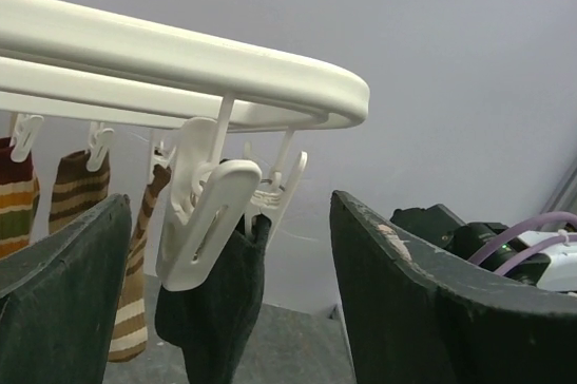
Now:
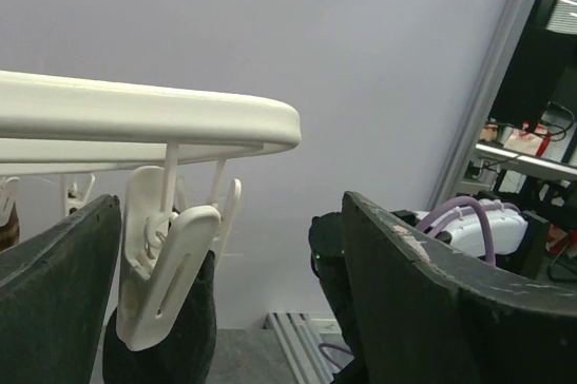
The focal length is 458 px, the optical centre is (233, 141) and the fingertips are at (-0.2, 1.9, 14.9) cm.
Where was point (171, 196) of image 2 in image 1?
[219, 149]
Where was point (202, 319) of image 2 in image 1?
[248, 281]
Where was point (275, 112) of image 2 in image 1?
[339, 79]
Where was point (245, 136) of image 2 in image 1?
[302, 100]
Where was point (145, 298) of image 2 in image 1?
[182, 241]
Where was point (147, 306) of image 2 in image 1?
[183, 249]
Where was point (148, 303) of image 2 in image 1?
[184, 246]
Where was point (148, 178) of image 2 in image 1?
[201, 130]
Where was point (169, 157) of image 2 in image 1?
[222, 111]
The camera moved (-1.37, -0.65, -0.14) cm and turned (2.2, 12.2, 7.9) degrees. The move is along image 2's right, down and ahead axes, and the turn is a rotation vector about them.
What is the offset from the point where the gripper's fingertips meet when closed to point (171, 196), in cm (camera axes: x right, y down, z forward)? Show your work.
Match in image 1: (219, 149)
Lens distortion: small
Without the rotation = (219, 149) rotated by (-2.2, -12.2, -7.9) degrees = (122, 176)
Parallax in x = 122 - 171 = -49 px
Pixels from centre = 122 - 233 = -111 px
Depth = (focal length * move right - pixels from centre * move ahead) / parallax = (458 * (-1.37) - (-111) * (-0.14)) / (-49) = (-627.46 - 15.54) / (-49) = -643 / (-49) = 13.1 cm
Right of the camera = (x - centre x) * depth / focal length = (171 - 233) * 13.1 / 458 = -1.8 cm
Down from the camera = (y - centre y) * depth / focal length = (196 - 141) * 13.1 / 458 = 1.6 cm
Offset = (right, down, depth) - fingertips = (-1.8, 1.6, 13.1) - (-0.2, 1.9, 14.9) = (-1.6, -0.3, -1.8) cm
Between the fingers? maybe
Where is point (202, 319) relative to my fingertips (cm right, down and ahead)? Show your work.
Match in image 1: (248, 281)
Lens distortion: small
Without the rotation = (248, 281) rotated by (-2.2, -12.2, -7.9) degrees = (170, 306)
Parallax in x = 170 - 202 = -32 px
Pixels from centre = 170 - 233 = -63 px
Depth = (focal length * move right - pixels from centre * move ahead) / parallax = (458 * (-1.37) - (-63) * (-0.14)) / (-32) = (-627.46 - 8.82) / (-32) = -636.28 / (-32) = 19.9 cm
Right of the camera = (x - centre x) * depth / focal length = (202 - 233) * 19.9 / 458 = -1.3 cm
Down from the camera = (y - centre y) * depth / focal length = (319 - 141) * 19.9 / 458 = 7.7 cm
Offset = (right, down, depth) - fingertips = (-1.3, 7.7, 19.9) - (-0.2, 1.9, 14.9) = (-1.1, 5.8, 5.0) cm
Between the fingers? no
